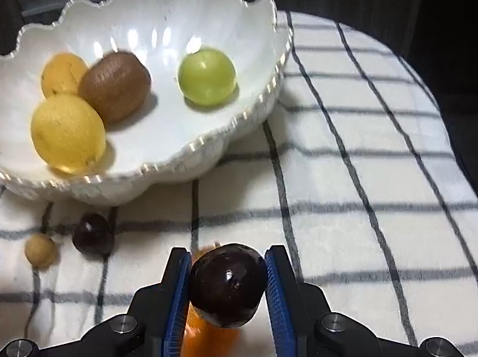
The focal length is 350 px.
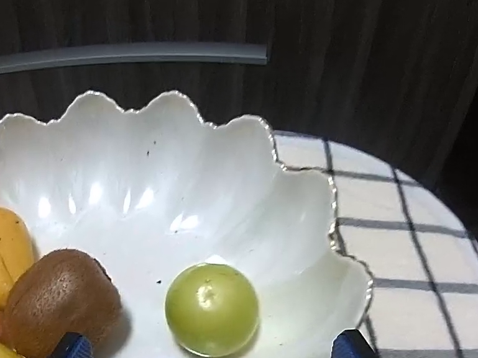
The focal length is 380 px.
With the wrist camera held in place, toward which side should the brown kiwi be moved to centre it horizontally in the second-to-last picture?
right

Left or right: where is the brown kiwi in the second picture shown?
left

